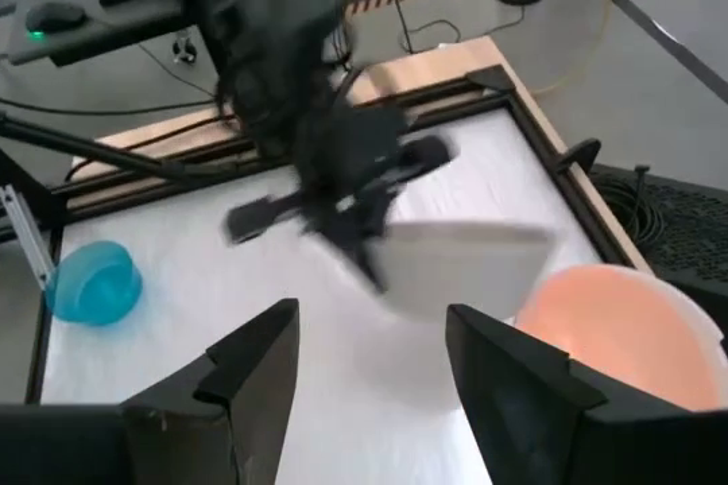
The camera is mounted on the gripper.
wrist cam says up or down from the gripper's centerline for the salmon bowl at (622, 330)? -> Down, in the image.
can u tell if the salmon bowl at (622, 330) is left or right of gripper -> Hmm, right.
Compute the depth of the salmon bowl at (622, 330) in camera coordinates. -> 17.0 inches.
